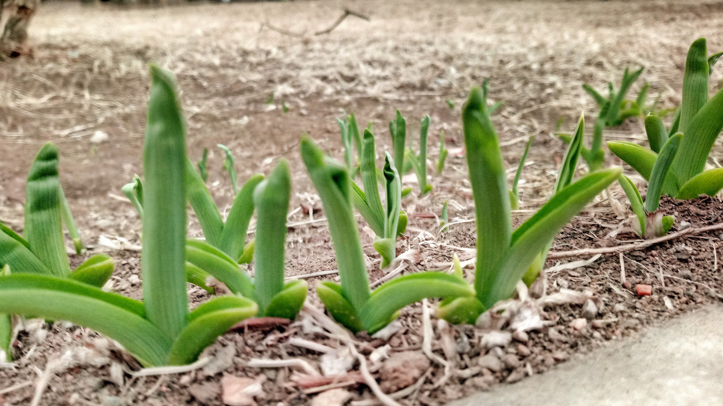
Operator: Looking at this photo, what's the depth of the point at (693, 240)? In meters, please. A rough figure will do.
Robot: I'd say 0.40 meters.
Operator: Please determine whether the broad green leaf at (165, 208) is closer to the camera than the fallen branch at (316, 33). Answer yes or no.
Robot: yes
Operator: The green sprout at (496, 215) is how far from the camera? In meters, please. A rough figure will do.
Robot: Somewhere near 0.29 meters.
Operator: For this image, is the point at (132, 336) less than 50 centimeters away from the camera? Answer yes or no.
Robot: yes
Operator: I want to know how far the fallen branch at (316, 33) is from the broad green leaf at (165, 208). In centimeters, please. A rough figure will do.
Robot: roughly 127 centimeters
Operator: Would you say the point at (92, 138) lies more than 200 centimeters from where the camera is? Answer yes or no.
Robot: no
